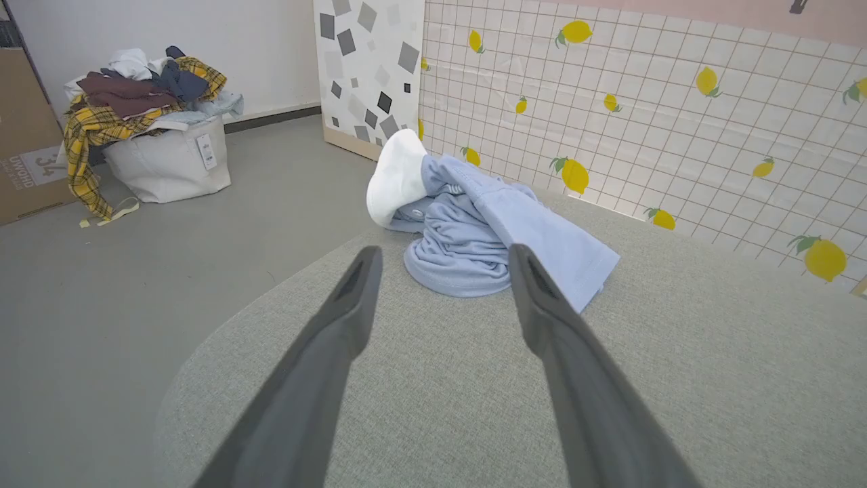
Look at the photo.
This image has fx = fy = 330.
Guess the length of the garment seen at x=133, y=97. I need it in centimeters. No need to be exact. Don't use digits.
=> Twenty-two centimetres.
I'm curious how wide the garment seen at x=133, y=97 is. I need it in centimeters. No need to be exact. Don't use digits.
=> Eleven centimetres.
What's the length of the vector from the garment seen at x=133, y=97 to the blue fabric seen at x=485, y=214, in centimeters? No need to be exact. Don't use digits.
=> One hundred twelve centimetres.
